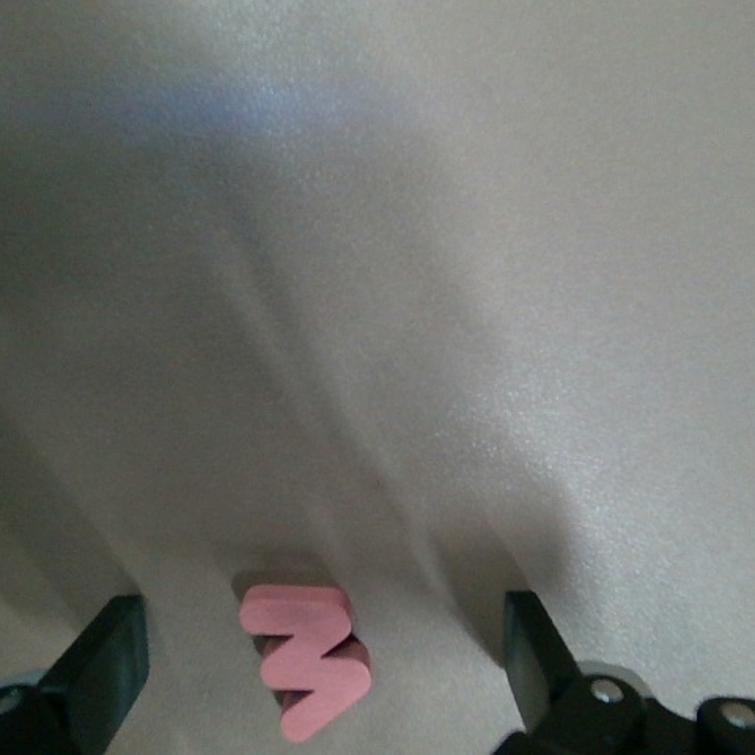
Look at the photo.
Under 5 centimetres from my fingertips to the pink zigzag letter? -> Yes
